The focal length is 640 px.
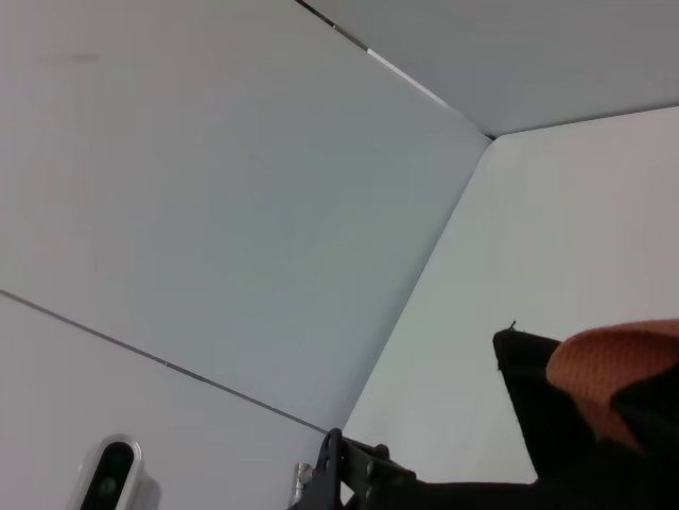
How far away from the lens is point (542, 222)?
1.971ft

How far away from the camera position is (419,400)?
2.113 ft

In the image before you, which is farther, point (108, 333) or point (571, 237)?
point (108, 333)

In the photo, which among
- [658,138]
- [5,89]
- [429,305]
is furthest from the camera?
[429,305]

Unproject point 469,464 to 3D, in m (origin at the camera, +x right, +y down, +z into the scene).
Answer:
(0.103, 0.174, 0.542)

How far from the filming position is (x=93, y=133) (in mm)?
630

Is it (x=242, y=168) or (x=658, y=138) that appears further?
(x=242, y=168)

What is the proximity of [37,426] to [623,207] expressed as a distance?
0.582 meters

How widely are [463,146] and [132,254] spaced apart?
39.7cm

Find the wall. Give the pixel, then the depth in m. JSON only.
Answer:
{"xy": [213, 191], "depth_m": 0.676}

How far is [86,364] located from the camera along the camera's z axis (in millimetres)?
652

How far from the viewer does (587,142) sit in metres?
0.601

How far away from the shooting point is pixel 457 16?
56.6cm

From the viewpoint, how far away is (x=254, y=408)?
71.8cm

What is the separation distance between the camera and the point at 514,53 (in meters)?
0.577

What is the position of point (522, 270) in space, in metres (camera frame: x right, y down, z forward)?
(0.162, 0.013, 0.593)

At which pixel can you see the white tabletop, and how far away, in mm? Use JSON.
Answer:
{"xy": [552, 234], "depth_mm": 580}

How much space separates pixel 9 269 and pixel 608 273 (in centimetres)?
53.6

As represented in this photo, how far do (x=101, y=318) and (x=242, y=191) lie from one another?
192 millimetres
